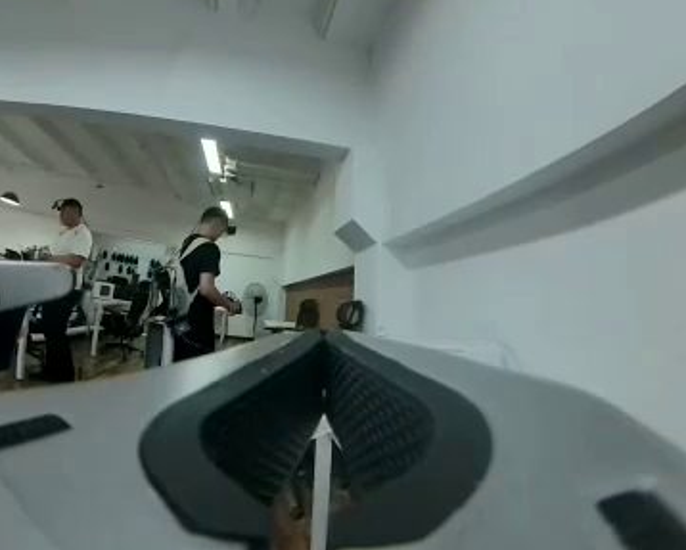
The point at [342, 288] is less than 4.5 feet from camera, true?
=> No.
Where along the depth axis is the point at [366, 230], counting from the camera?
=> Approx. 5.5 feet.
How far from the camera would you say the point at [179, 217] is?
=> Approx. 16.8 feet.
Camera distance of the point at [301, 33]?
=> Approx. 5.6 feet.
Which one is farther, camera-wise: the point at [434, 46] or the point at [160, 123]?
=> The point at [160, 123].
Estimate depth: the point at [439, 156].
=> Approx. 3.7 feet.
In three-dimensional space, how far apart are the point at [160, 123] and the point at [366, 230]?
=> Approx. 5.0 feet.
